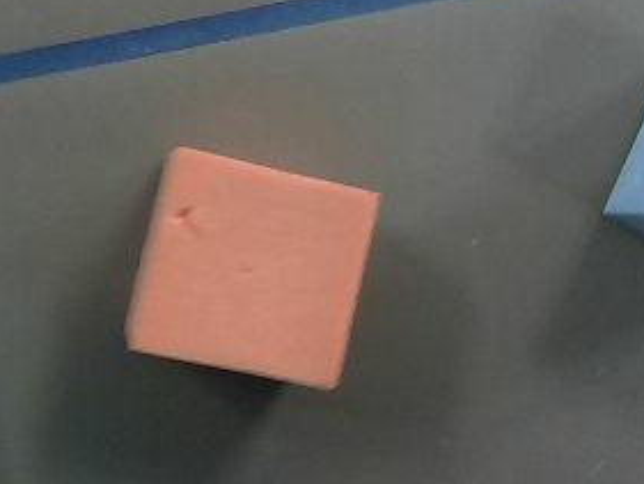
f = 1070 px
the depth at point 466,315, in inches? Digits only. 15.4
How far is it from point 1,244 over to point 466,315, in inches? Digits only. 6.6
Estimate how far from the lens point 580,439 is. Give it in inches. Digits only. 15.9
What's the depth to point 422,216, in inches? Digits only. 15.2
